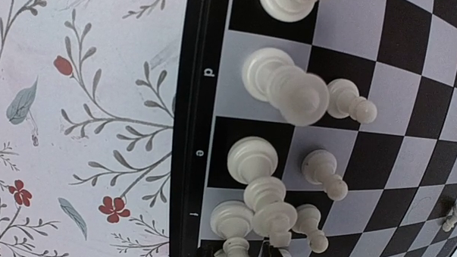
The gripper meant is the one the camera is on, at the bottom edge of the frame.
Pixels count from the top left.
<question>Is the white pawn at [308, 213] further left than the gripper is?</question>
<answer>No</answer>
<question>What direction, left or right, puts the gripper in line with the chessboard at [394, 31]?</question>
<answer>right</answer>
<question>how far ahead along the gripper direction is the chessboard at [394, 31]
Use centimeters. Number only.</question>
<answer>3.8</answer>
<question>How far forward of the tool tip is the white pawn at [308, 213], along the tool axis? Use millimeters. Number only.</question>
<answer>21</answer>
